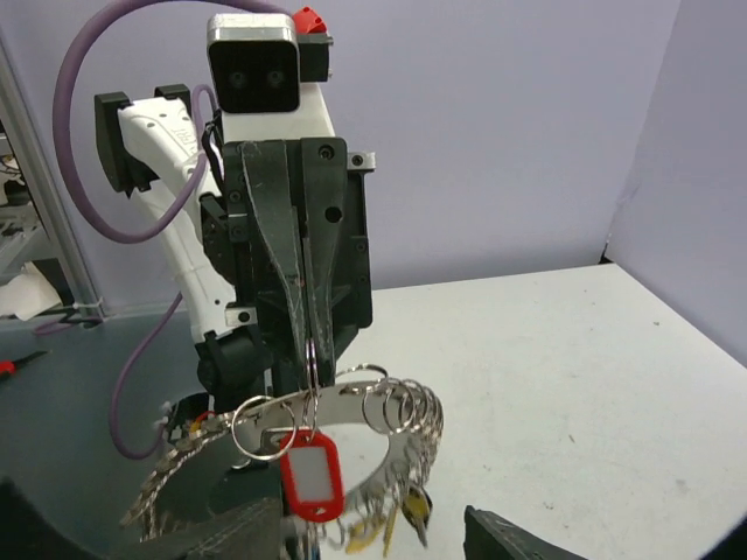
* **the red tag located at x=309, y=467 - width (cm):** 2
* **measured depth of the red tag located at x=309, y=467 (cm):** 15
